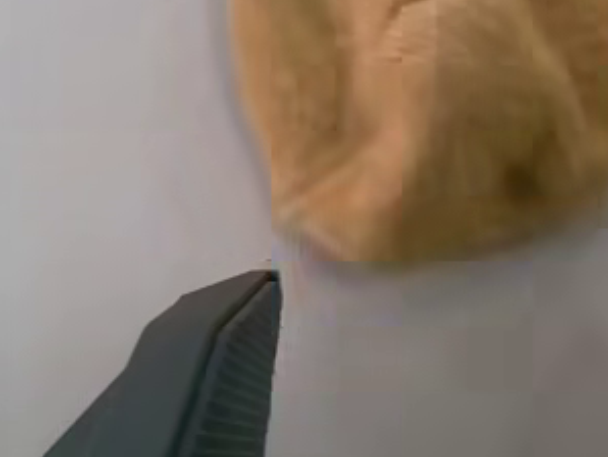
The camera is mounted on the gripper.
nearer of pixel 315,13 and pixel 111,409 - Pixel 111,409
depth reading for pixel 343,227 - 0.117 metres
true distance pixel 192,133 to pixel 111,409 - 0.068 metres
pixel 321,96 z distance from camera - 0.126 metres
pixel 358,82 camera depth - 0.123 metres
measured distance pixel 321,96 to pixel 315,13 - 0.017 metres
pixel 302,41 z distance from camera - 0.131 metres
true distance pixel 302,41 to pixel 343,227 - 0.034 metres
